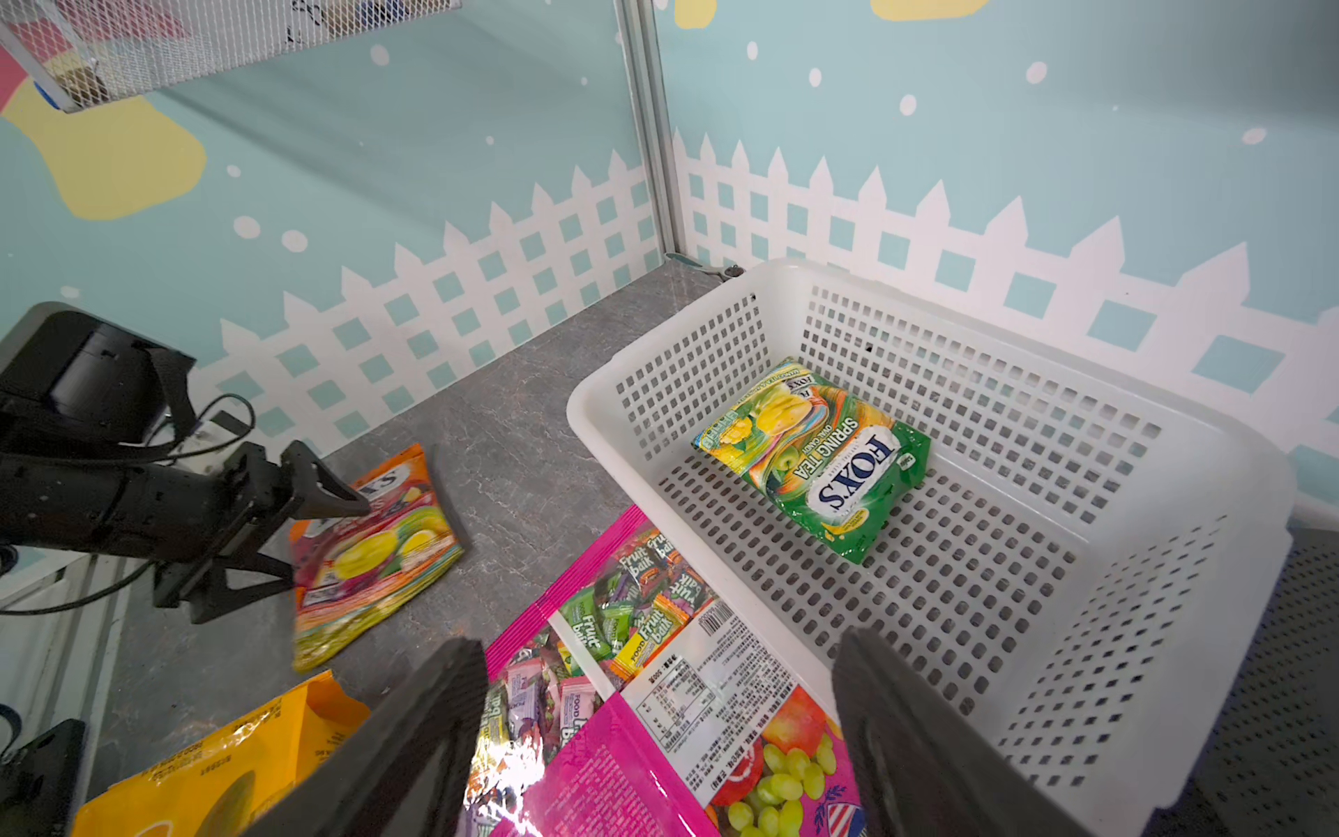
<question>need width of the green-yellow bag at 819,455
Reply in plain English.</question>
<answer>0.151 m or so.</answer>
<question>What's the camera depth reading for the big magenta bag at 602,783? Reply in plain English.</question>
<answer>0.244 m, roughly.</answer>
